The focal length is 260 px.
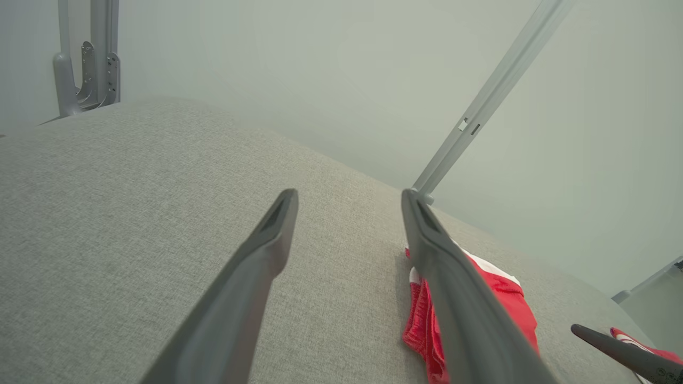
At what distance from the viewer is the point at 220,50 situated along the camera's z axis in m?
0.657

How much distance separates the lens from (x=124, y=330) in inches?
6.16

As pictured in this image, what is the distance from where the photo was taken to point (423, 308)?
23.5 cm

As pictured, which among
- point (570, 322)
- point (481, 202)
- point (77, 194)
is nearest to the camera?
point (77, 194)

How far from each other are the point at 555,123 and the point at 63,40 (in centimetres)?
120.5

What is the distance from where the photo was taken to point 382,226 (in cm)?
34.9

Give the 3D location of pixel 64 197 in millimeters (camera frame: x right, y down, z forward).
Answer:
(-228, 11, 201)

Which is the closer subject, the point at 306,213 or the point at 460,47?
the point at 306,213

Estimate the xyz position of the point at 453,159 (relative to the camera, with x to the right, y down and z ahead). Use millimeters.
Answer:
(325, -73, 760)

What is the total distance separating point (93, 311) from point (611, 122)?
40.99 inches

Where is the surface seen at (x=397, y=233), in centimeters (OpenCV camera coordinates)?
(7.5, 6.7, 35.3)

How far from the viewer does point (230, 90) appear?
2.324ft

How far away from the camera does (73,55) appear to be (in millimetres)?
612

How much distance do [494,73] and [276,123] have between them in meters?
0.585

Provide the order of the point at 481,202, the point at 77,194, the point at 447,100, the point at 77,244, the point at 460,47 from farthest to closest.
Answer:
the point at 481,202
the point at 447,100
the point at 460,47
the point at 77,194
the point at 77,244

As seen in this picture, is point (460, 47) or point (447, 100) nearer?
point (460, 47)

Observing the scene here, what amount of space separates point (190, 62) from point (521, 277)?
88.2 centimetres

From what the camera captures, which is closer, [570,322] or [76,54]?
[570,322]

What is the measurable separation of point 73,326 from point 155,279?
50 millimetres

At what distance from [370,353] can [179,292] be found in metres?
0.157

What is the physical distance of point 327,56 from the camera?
64.6cm

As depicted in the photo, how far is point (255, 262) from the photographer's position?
0.253ft

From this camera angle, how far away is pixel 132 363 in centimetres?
14.7
